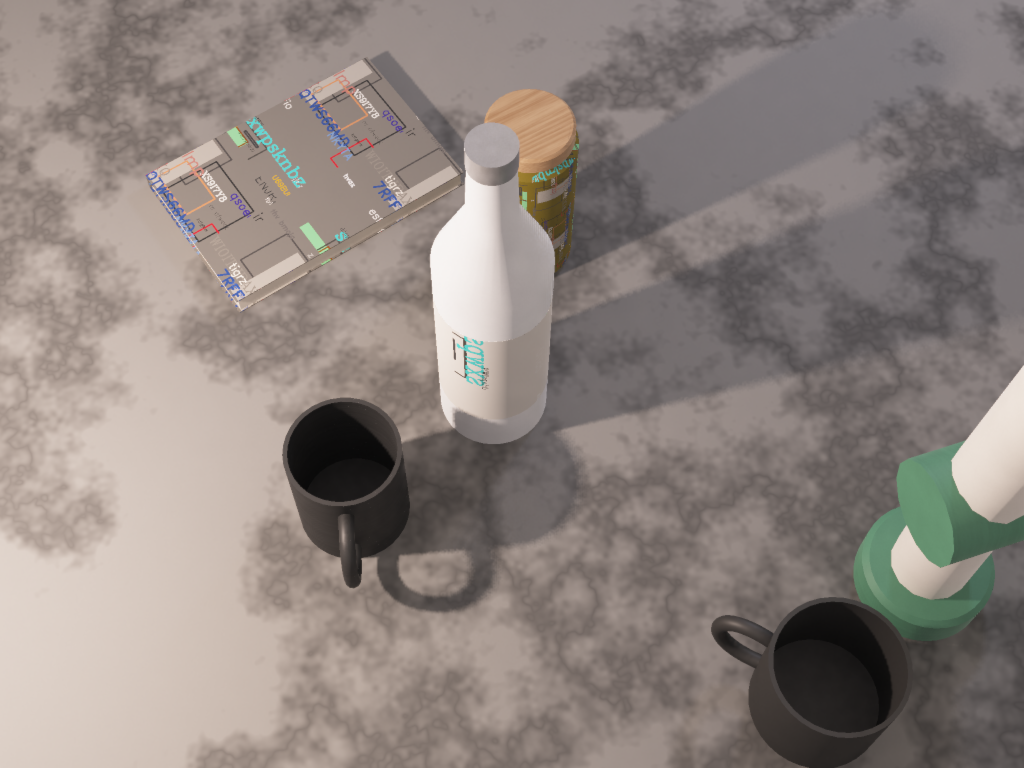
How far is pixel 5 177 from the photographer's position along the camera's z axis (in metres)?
1.148

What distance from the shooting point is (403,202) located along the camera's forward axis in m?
1.121

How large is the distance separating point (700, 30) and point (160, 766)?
0.714 meters

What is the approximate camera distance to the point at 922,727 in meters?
0.956

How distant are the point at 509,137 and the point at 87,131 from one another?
50.4 cm

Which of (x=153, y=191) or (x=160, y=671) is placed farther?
(x=153, y=191)

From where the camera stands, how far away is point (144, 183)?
1147mm

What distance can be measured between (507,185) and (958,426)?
42.8 cm

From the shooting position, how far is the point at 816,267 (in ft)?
3.662

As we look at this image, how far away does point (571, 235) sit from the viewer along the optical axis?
109.6 cm

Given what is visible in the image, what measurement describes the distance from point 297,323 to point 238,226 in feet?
0.294

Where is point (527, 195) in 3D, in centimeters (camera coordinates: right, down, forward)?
(1.1, -12.8, 100.3)

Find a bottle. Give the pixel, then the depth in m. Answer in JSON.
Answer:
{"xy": [492, 298], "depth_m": 0.875}

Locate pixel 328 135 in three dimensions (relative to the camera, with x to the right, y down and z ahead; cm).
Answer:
(-14.3, -19.3, 114.9)

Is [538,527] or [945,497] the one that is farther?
[538,527]

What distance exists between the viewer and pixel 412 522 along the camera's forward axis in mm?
1019

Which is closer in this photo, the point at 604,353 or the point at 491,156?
the point at 491,156

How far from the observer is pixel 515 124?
3.235 ft

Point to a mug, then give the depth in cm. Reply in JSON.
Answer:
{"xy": [823, 679], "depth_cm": 96.6}
